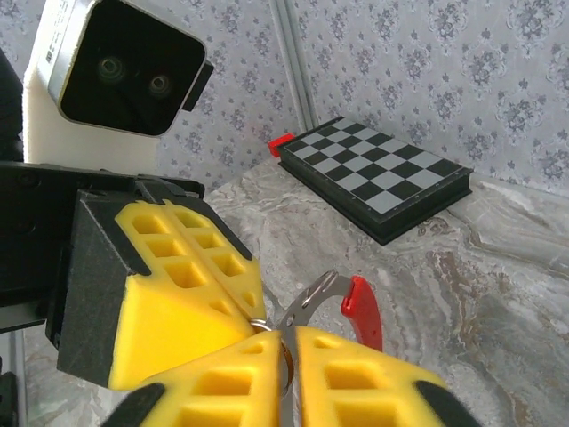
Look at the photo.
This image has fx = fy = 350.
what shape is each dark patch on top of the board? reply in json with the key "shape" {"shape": "square"}
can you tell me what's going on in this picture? a robot gripper with yellow fingers is near a metal tool with a red handle on a marble-patterned surface, with a folded chessboard behind it near a floral wall.
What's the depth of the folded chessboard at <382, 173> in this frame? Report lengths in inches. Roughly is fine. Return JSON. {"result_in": 23}
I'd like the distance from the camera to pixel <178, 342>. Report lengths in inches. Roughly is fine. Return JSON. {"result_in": 4}
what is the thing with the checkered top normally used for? playing chess or checkers
